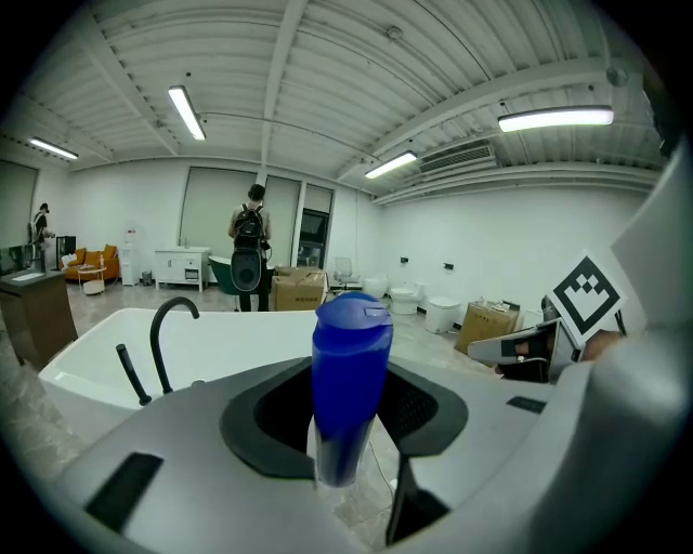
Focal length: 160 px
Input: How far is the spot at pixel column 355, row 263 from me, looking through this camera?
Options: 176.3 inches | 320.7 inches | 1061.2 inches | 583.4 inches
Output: 176.3 inches
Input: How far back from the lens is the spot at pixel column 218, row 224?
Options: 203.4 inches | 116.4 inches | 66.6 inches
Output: 116.4 inches
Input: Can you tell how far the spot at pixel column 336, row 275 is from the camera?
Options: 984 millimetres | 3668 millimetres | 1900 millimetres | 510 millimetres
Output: 3668 millimetres
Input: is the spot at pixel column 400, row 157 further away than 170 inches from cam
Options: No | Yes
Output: No
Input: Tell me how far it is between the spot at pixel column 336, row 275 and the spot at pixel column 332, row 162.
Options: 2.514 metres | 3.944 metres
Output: 2.514 metres
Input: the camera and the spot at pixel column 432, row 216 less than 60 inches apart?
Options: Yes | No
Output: No
